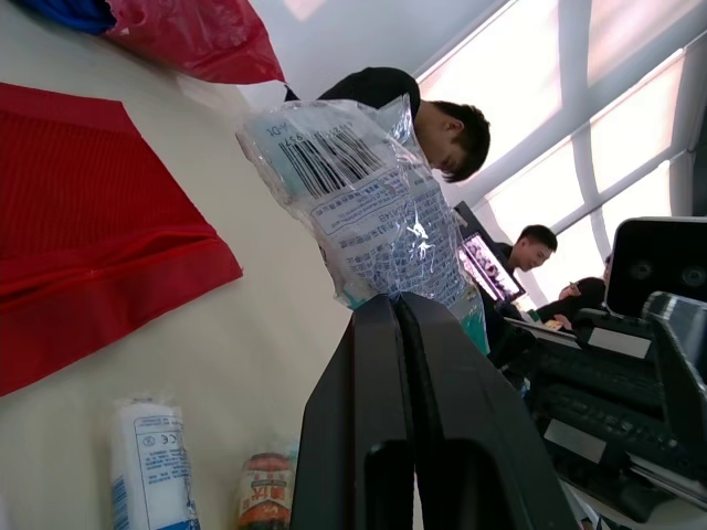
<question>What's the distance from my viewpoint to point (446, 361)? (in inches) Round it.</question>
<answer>Point (446, 361) sits about 3in away.</answer>
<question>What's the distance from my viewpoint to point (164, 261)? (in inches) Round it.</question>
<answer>Point (164, 261) sits about 10in away.</answer>
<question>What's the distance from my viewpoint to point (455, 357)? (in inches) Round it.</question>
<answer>Point (455, 357) sits about 3in away.</answer>
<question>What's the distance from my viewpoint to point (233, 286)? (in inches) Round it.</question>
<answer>Point (233, 286) sits about 13in away.</answer>
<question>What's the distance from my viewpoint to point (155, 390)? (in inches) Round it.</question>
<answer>Point (155, 390) sits about 8in away.</answer>
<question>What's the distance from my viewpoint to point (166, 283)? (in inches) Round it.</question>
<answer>Point (166, 283) sits about 10in away.</answer>
